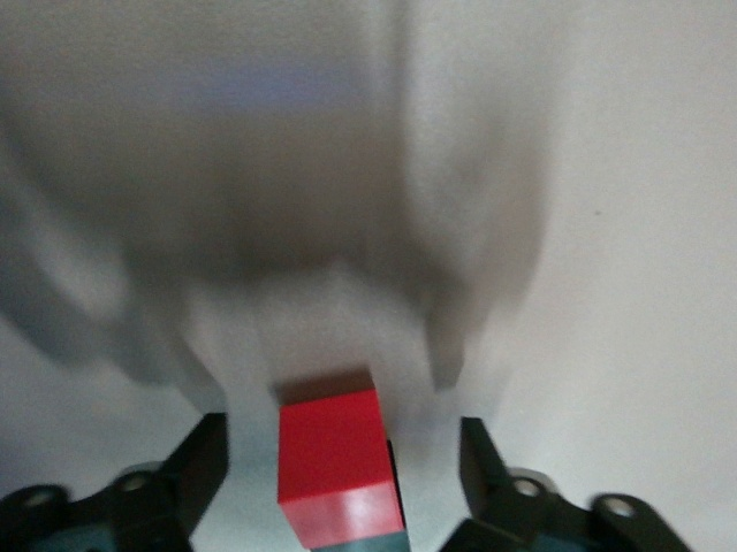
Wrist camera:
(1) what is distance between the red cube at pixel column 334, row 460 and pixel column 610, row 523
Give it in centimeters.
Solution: 7.2 cm
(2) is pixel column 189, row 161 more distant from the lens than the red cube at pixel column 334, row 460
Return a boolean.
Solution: false
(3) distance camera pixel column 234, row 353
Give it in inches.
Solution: 5.3 in
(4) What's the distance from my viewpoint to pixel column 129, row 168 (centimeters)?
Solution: 9.8 cm
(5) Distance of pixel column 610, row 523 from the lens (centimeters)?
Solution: 9.4 cm
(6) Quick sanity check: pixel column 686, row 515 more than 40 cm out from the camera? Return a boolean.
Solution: false
